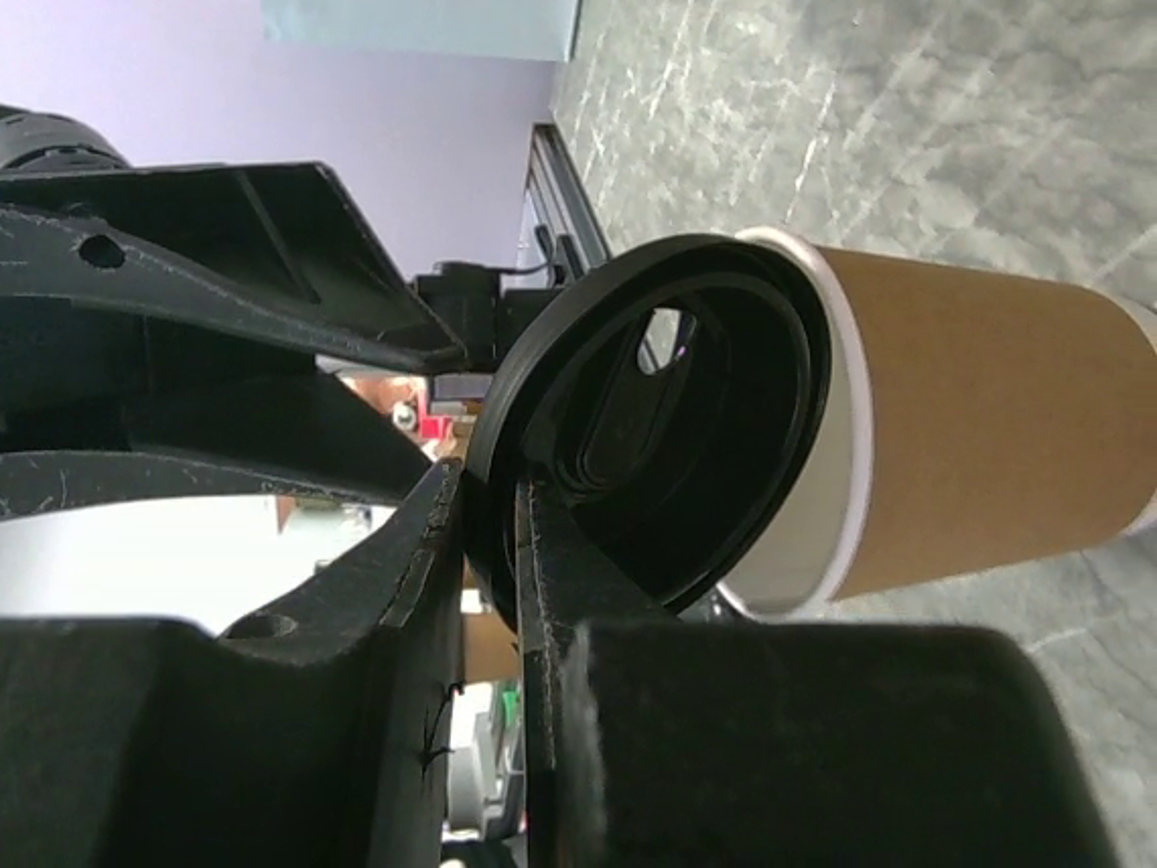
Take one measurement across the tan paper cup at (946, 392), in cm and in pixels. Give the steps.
Physical size ≈ 6.5 cm
Opposite edges: (937, 579), (953, 269)
Apparent size = sqrt((953 - 937)^2 + (579 - 269)^2) = 310 px
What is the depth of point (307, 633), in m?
0.07
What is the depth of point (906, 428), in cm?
14.3
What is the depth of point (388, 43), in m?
0.69
